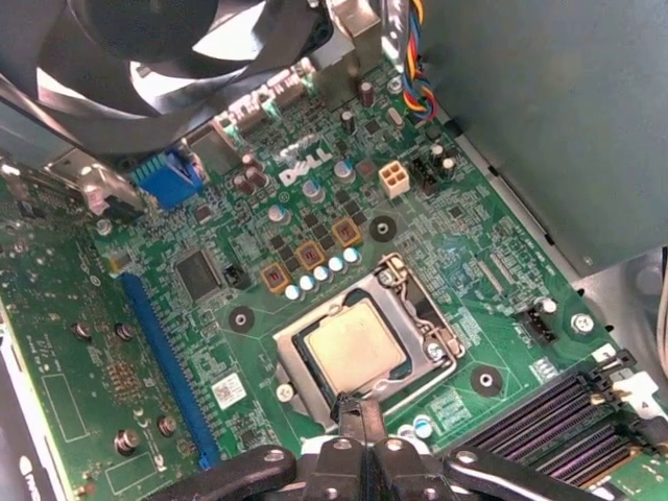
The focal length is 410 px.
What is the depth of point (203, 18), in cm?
12.0
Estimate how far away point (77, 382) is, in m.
0.134
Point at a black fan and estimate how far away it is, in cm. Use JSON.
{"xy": [85, 42], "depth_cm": 11.5}
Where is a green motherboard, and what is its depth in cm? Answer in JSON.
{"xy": [460, 240], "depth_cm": 18.2}
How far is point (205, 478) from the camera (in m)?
0.083
